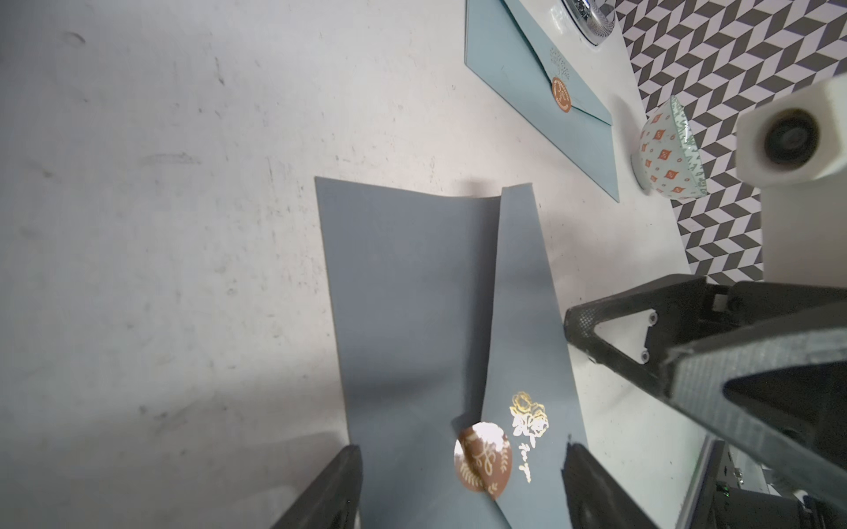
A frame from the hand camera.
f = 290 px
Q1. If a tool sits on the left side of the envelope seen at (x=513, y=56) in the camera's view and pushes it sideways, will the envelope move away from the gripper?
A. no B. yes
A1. B

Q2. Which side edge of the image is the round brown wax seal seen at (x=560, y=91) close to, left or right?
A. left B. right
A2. B

